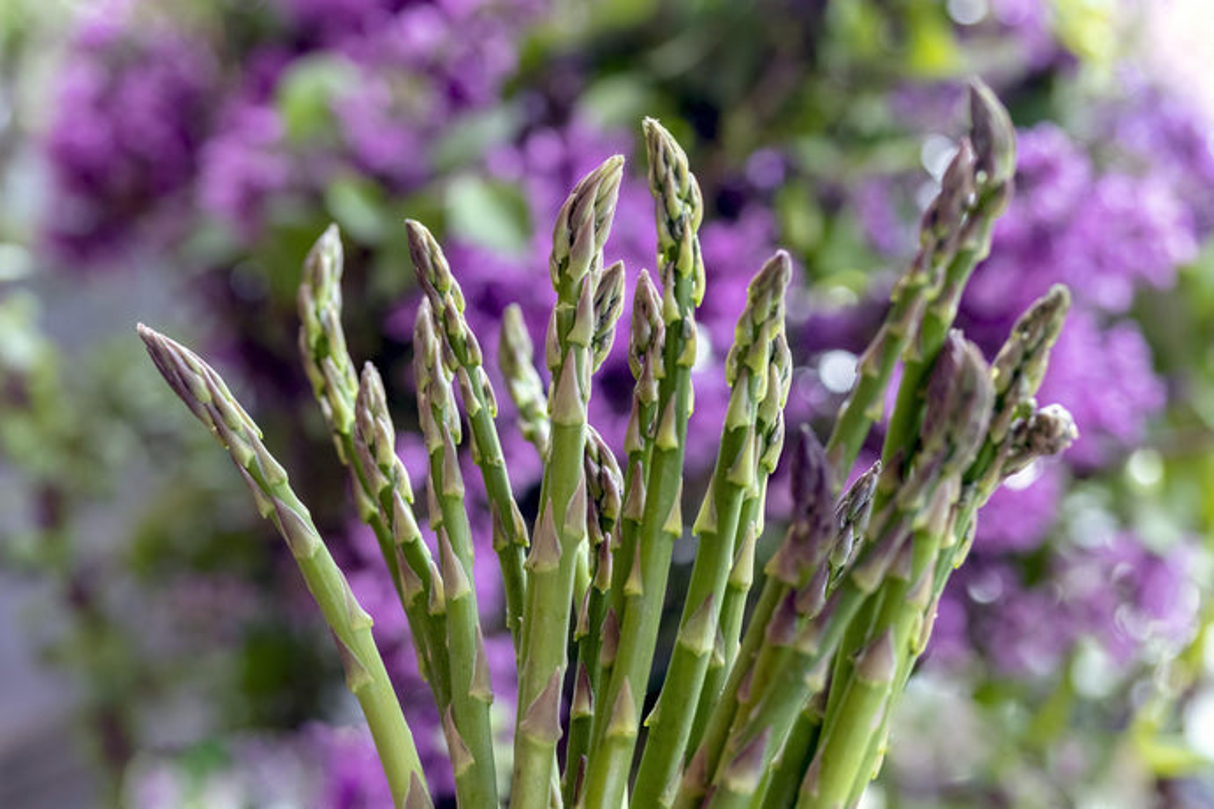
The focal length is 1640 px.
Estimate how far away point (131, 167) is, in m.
1.03
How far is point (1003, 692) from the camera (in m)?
0.91
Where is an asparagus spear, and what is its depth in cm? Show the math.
Pixel: (630, 523)
Edges: (572, 792), (646, 275)
Size in pixels = sqrt((646 - 572)^2 + (792 - 275)^2) = 522 px
True size ≈ 13.7 cm
Distance from the camera = focal length * true size / size in pixels = 1640 * 13.7 / 522 = 43.0 cm
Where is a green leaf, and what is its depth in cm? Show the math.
Pixel: (489, 215)
Edges: (447, 189), (528, 240)
Size in pixels = sqrt((528 - 447)^2 + (240 - 189)^2) = 96 px
True size ≈ 4.4 cm
Distance from the camera = focal length * true size / size in pixels = 1640 * 4.4 / 96 = 75.2 cm
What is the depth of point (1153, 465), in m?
0.90
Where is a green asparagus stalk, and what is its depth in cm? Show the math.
Pixel: (945, 305)
Edges: (840, 679), (998, 104)
Size in pixels = sqrt((998 - 840)^2 + (679 - 104)^2) = 596 px
True size ≈ 14.3 cm
Distance from the camera = focal length * true size / size in pixels = 1640 * 14.3 / 596 = 39.3 cm
